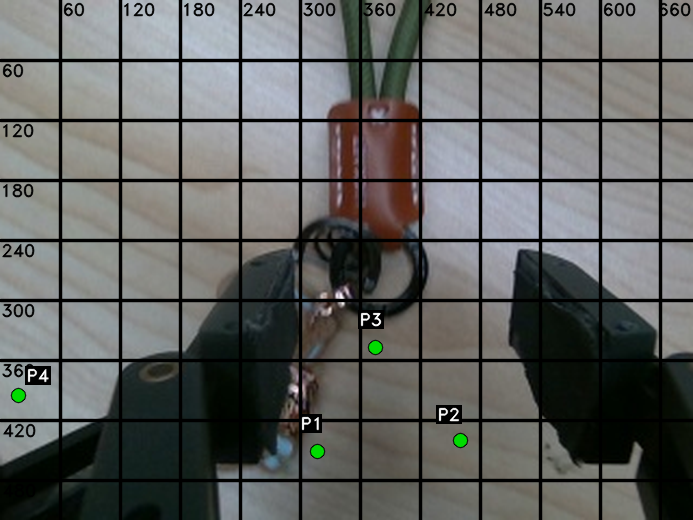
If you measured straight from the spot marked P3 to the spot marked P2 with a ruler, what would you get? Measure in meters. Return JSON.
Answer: {"estimate_m": 0.037}
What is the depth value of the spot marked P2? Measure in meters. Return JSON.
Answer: {"estimate_m": 0.135}
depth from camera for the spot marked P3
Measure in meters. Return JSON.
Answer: {"estimate_m": 0.136}
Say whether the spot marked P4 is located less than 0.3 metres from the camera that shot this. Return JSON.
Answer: {"estimate": true}
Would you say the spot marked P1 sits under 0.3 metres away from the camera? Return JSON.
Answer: {"estimate": true}
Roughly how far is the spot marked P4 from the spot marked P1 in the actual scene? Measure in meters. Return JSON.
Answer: {"estimate_m": 0.088}
